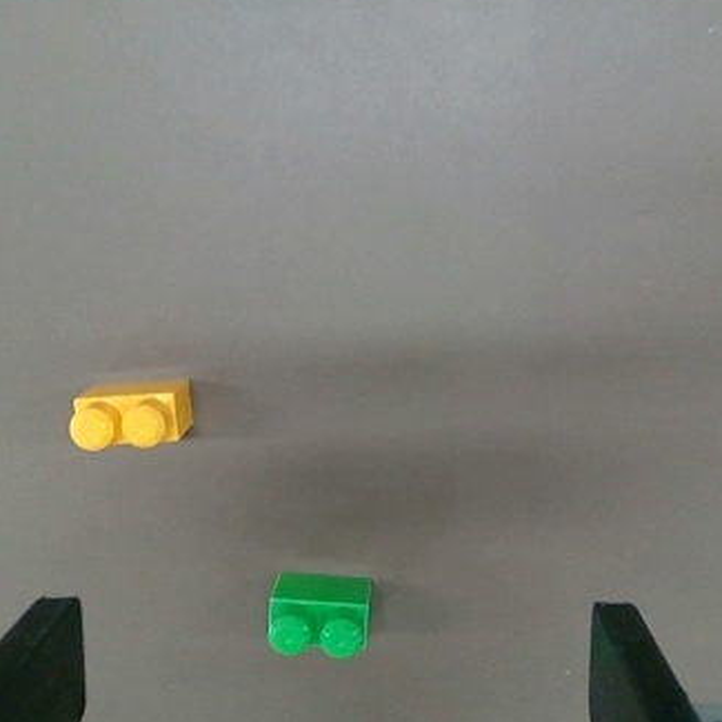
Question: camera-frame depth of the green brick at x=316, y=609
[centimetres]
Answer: Its depth is about 54.8 centimetres.

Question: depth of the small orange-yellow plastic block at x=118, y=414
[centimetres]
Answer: Its depth is about 52.2 centimetres.

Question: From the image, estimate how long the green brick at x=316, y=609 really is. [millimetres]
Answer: Somewhere around 64 millimetres.

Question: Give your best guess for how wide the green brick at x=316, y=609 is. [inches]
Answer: About 1.7 inches across.

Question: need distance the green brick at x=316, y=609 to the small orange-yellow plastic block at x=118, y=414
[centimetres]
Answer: That's roughly 17.6 centimetres.

